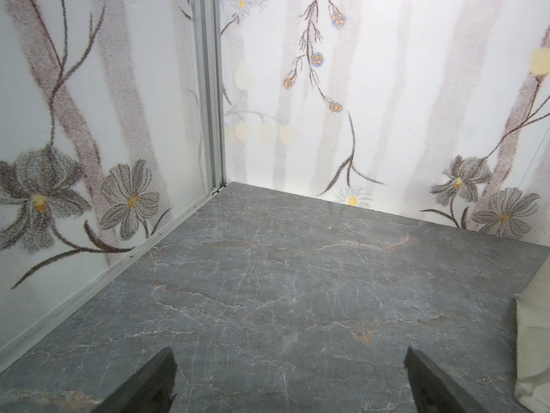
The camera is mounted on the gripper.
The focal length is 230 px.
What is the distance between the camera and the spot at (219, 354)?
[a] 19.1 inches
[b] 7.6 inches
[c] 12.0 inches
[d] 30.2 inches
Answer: [b]
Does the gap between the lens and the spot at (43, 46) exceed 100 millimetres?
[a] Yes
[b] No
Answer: [a]
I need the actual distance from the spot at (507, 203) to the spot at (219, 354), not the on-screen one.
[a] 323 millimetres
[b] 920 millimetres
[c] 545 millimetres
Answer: [c]
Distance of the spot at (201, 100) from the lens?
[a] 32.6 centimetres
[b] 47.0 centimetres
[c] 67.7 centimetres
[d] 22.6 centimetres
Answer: [b]
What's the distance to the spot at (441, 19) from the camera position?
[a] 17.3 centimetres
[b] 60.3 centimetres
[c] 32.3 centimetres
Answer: [c]
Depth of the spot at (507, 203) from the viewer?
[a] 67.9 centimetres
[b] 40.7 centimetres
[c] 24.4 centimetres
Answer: [b]
